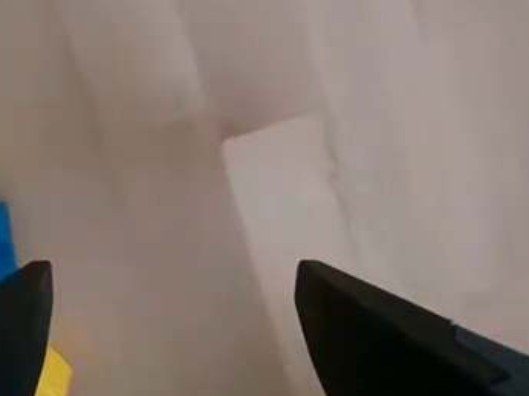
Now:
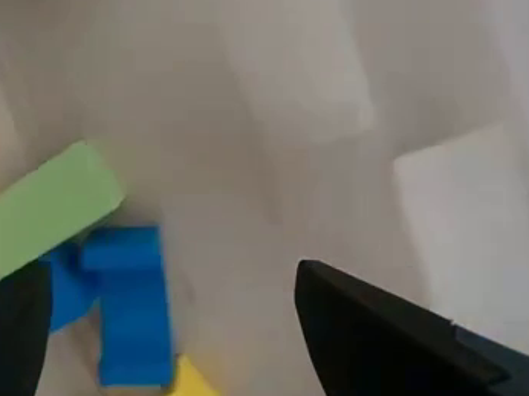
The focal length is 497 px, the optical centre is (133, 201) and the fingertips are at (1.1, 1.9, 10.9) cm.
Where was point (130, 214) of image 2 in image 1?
out of view
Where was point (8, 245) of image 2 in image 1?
out of view
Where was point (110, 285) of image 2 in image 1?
out of view
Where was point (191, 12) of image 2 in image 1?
out of view
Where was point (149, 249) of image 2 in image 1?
out of view
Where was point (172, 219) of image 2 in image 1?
[17, 195]
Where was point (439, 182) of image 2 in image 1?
[262, 167]
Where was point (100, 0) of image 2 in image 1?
out of view
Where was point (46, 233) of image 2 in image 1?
out of view
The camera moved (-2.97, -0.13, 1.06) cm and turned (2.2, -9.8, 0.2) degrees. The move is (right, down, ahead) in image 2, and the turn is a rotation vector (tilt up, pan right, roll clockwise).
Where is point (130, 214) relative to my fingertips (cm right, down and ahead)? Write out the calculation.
In image 1: out of view, so can't triangulate
Estimated depth ≈ 21.9 cm
Right of the camera = (x - centre x) × depth / focal length = (130 - 133) × 21.9 / 497 = -0.1 cm
Down from the camera = (y - centre y) × depth / focal length = (214 - 201) × 21.9 / 497 = 0.6 cm
From the fingertips = (right, down, depth) - fingertips = (-0.1, 0.6, 21.9) - (1.1, 1.9, 10.9) = (-1.2, -1.3, 11.0) cm
If I closed now, would that point be between the fingertips? no
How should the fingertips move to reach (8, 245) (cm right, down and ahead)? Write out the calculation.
In image 1: out of view, so can't triangulate
Estimated depth ≈ 19.6 cm
Right of the camera = (x - centre x) × depth / focal length = (8 - 133) × 19.6 / 497 = -4.9 cm
Down from the camera = (y - centre y) × depth / focal length = (245 - 201) × 19.6 / 497 = 1.7 cm
From the fingertips = (right, down, depth) - fingertips = (-4.9, 1.7, 19.6) - (1.1, 1.9, 10.9) = (-6.0, -0.2, 8.7) cm
If I closed now, would that point be between the fingertips? no
